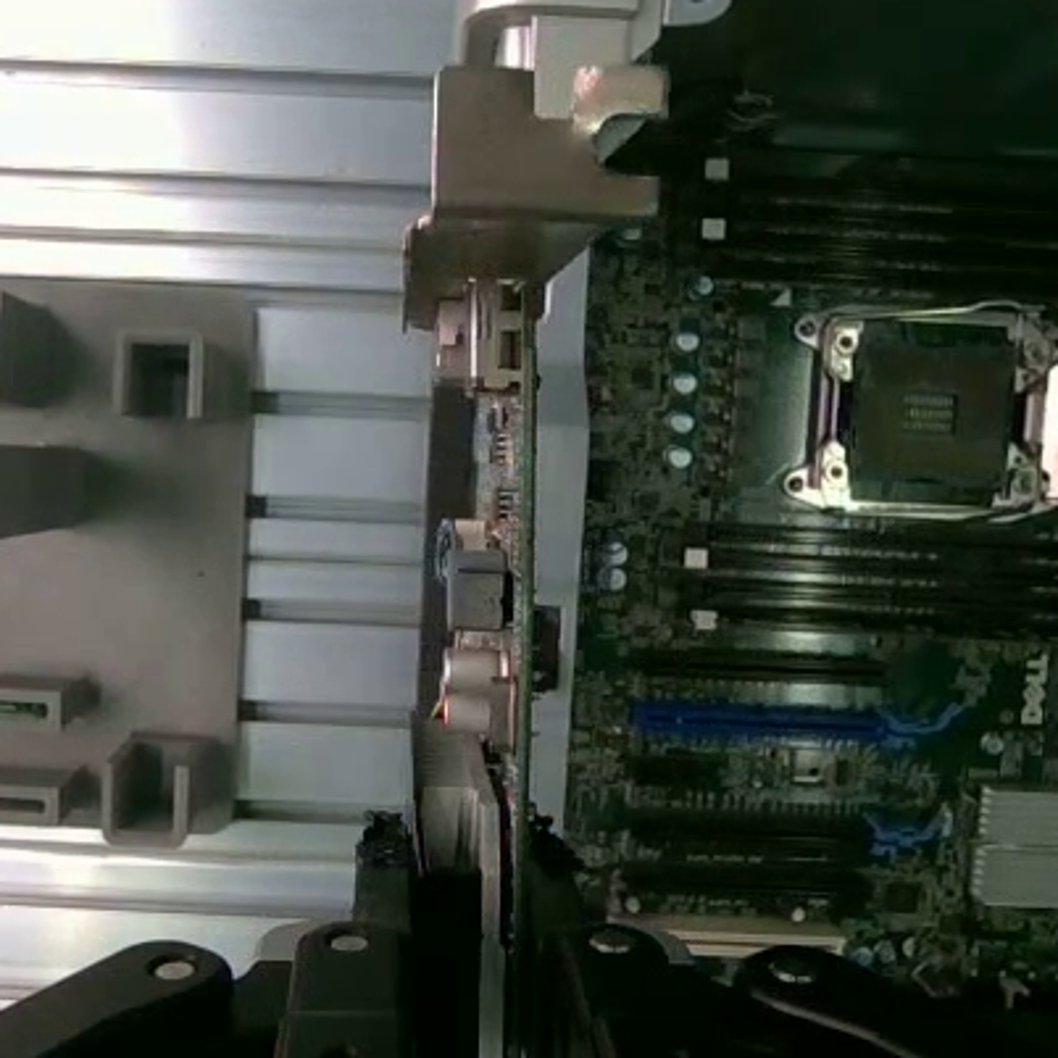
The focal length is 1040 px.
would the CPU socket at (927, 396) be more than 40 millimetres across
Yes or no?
yes

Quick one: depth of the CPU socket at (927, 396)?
Depth: 15 inches.

